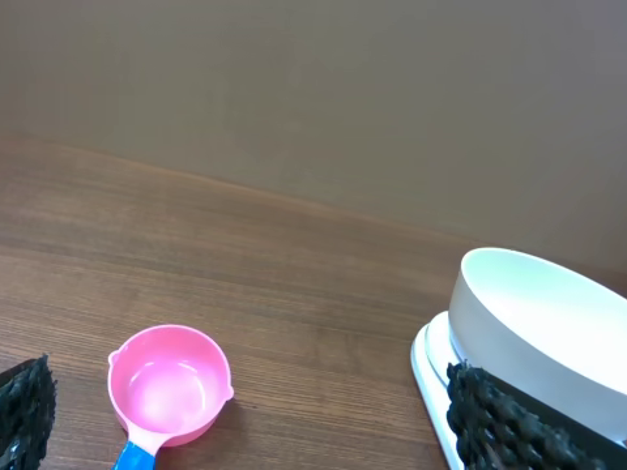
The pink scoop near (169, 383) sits 21.2 centimeters from the gripper's fingertips.
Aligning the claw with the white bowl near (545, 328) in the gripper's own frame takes 25.9 centimeters right and 17.1 centimeters down.
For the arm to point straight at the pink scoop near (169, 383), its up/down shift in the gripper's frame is 14.4 centimeters down.
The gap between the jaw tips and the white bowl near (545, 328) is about 39.1 centimeters.
